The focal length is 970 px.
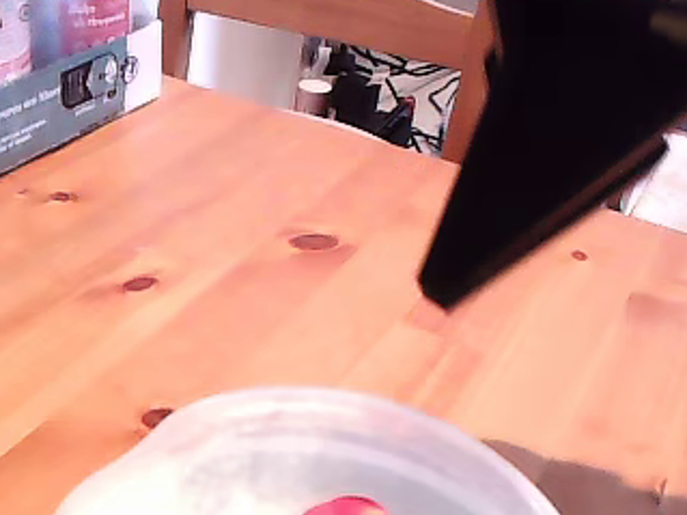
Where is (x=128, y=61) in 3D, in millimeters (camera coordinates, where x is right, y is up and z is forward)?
(-146, 132, 668)

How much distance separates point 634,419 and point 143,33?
41.5cm

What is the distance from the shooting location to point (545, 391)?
1.534 ft

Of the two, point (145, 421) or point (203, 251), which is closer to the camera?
point (145, 421)

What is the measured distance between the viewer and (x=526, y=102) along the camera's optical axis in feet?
0.850

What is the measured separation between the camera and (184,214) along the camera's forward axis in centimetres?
57.3

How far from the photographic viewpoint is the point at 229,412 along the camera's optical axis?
0.324 meters

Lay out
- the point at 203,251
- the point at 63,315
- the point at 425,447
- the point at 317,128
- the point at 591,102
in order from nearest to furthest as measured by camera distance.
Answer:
the point at 591,102 < the point at 425,447 < the point at 63,315 < the point at 203,251 < the point at 317,128

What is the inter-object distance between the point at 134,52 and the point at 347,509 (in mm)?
464

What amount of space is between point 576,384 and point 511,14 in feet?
0.854

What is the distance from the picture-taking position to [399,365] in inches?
18.56

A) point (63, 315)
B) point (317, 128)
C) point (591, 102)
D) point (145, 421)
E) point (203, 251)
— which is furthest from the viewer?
point (317, 128)

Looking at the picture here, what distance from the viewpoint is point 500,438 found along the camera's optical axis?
0.433 m

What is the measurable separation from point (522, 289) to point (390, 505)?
26.9 cm

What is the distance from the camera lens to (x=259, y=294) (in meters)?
0.510

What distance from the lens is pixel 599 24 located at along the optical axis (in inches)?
9.69

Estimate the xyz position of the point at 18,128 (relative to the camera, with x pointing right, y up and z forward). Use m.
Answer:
(-0.194, 0.077, 0.582)

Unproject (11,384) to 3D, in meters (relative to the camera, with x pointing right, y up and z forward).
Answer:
(-0.147, -0.056, 0.419)

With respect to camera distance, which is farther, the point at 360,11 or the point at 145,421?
the point at 360,11

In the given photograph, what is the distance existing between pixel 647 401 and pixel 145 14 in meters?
0.415

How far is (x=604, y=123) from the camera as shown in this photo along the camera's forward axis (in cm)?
25.3

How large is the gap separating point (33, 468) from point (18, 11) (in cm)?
29.5

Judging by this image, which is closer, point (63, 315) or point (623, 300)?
point (63, 315)
